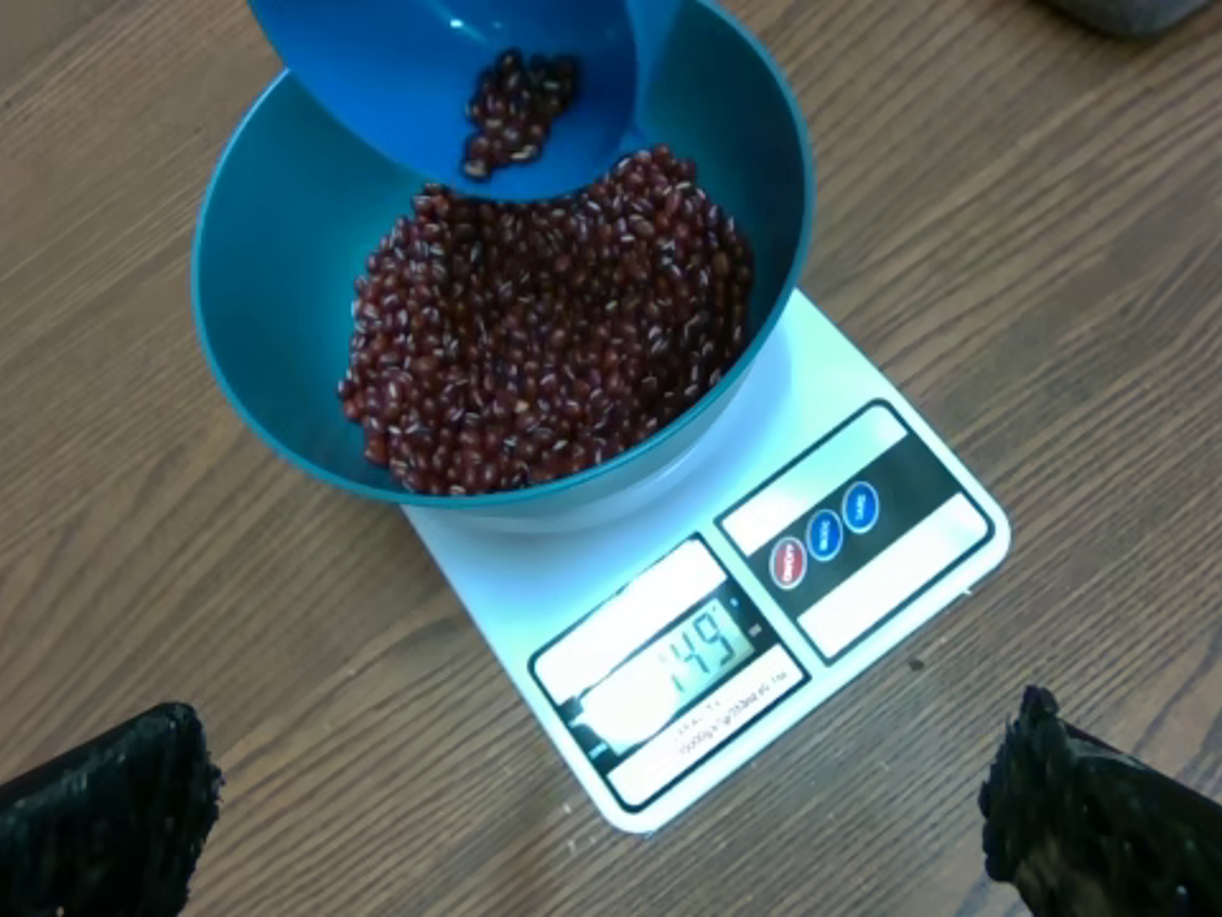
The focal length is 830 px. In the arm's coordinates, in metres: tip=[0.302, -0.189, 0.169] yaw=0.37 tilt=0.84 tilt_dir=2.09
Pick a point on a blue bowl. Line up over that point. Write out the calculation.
Blue bowl: at (311, 192)
Spot straight below the gripper: (700, 774)
Offset right in the picture ~ -0.113 m
Offset up in the picture ~ 0.170 m
Picture right, in the arm's axes = (cos(yaw), sin(yaw)) = (cos(0.37), sin(0.37)) = (0.932, 0.362)
Picture up, in the arm's axes = (-sin(yaw), cos(yaw)) = (-0.362, 0.932)
Move = offset right * picture right + offset up * picture up = -0.113 * (0.932, 0.362) + 0.170 * (-0.362, 0.932) = (-0.167, 0.118) m
Goal = tip + move = (0.302, -0.189) + (-0.167, 0.118) = (0.135, -0.071) m
Distance to move = sqrt((-0.167)**2 + 0.118**2) = 0.204 m
Lined up before moving (within 0.02 m)? 0.204 >= 0.02, so no
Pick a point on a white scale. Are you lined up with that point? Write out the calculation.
White scale: at (683, 615)
Spot straight below the gripper: (700, 774)
Offset right in the picture ~ -0.003 m
Offset up in the picture ~ 0.046 m
Picture right, in the arm's axes = (cos(yaw), sin(yaw)) = (cos(0.37), sin(0.37)) = (0.932, 0.362)
Picture up, in the arm's axes = (-sin(yaw), cos(yaw)) = (-0.362, 0.932)
Move = offset right * picture right + offset up * picture up = -0.003 * (0.932, 0.362) + 0.046 * (-0.362, 0.932) = (-0.019, 0.042) m
Goal = tip + move = (0.302, -0.189) + (-0.019, 0.042) = (0.283, -0.147) m
Distance to move = sqrt((-0.019)**2 + 0.042**2) = 0.046 m
Lined up (within 0.02 m)? 0.046 >= 0.02, so no
